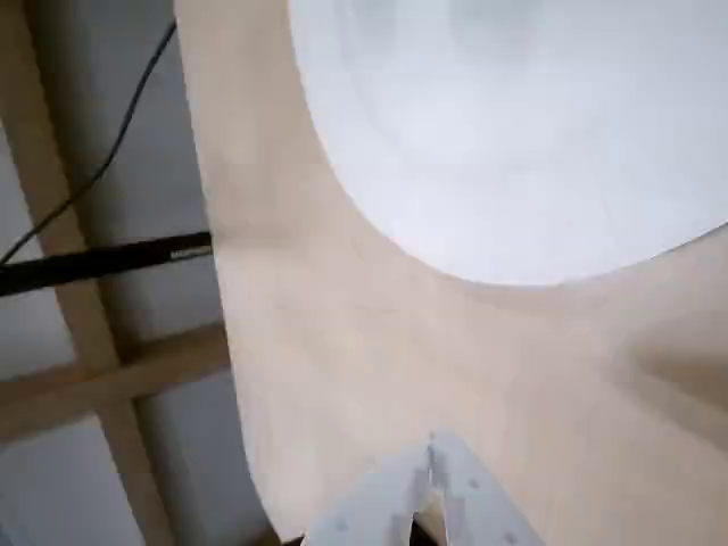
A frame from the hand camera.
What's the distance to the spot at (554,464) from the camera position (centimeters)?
Somewhere near 13.1cm.
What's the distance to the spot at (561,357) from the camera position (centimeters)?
Somewhere near 12.1cm.
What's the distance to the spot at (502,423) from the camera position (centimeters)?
Somewhere near 14.4cm.
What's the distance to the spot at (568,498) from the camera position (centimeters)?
Somewhere near 13.0cm.
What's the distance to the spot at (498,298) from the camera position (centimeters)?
Somewhere near 13.2cm.
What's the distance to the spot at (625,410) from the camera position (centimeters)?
Somewhere near 11.0cm.
